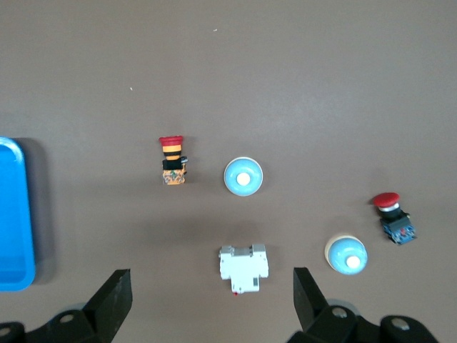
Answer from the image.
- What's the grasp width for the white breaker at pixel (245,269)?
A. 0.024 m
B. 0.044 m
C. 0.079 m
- C
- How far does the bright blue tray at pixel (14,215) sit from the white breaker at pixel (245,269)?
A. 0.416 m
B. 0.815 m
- A
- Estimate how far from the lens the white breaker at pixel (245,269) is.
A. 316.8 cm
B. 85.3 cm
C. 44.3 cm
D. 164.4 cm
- C
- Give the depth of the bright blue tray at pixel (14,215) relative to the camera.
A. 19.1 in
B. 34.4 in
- A
